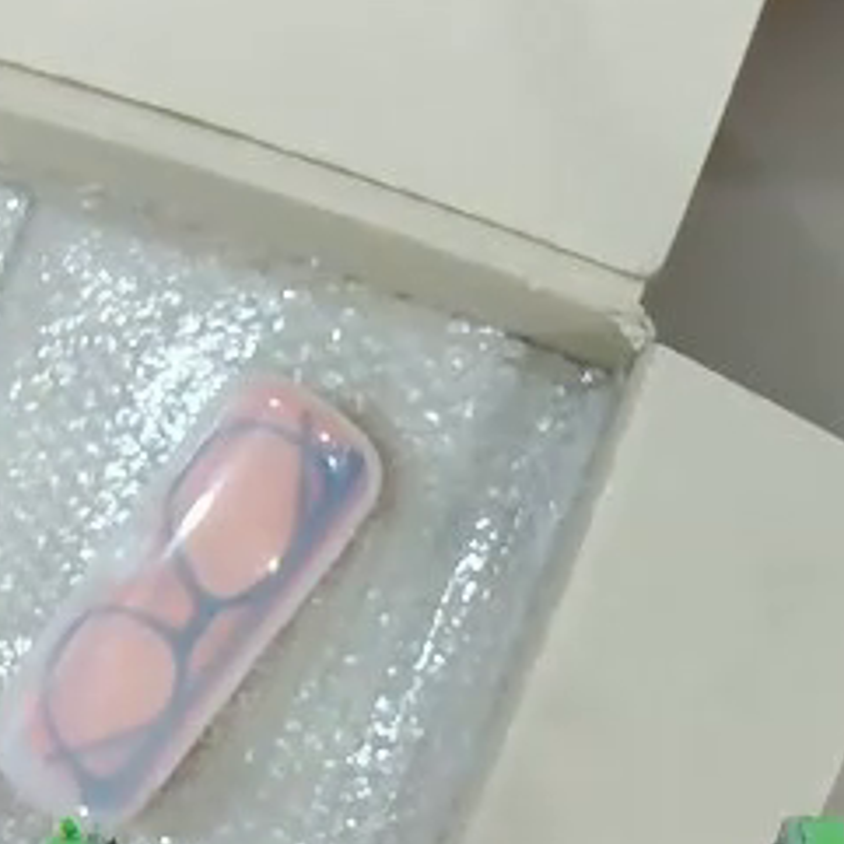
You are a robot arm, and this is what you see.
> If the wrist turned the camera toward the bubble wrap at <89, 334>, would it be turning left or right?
left
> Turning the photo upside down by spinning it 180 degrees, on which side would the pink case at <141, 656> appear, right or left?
right
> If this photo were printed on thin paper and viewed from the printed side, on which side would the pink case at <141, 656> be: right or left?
left
